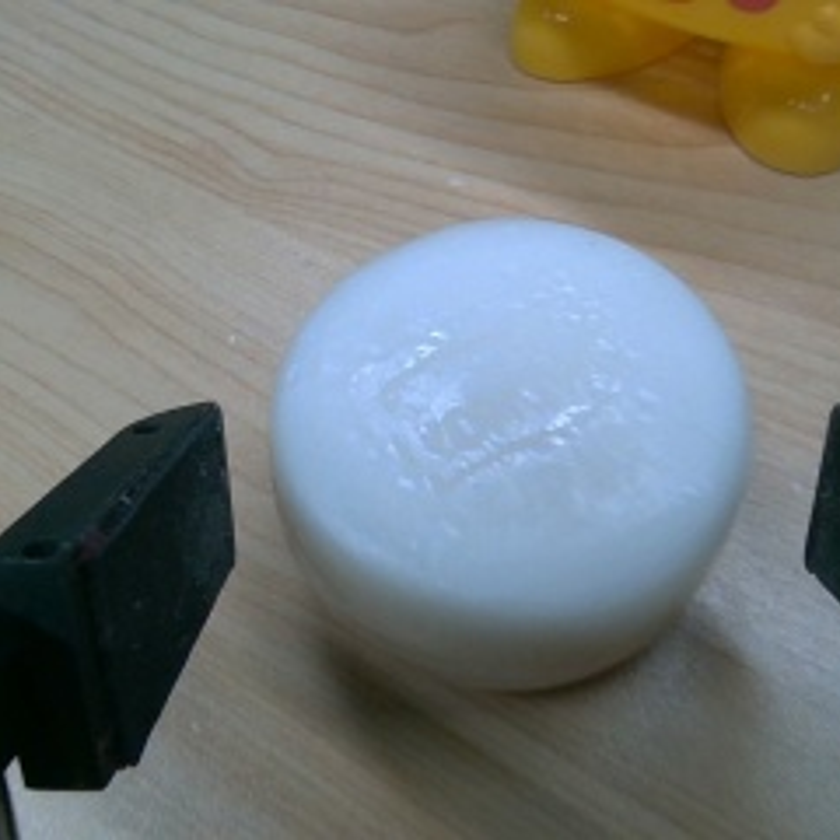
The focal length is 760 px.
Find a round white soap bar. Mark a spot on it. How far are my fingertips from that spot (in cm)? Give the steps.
Where the fingertips would meet: pixel (517, 463), depth ≈ 11.2 cm
Round white soap bar: pixel (512, 428), depth ≈ 9.5 cm
Forward = object depth − fingertip depth = 9.5 − 11.2 = -1.7 cm
Right of the fingertips ≈ -0.2 cm
Down from the fingertips ≈ -0.5 cm
Distance = √(forward² + right² + down²) = √((-1.7)² + (-0.2)² + (-0.5)²) = 1.8 cm
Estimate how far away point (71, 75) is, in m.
0.196
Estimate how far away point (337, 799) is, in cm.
10.8
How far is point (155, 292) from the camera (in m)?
0.157
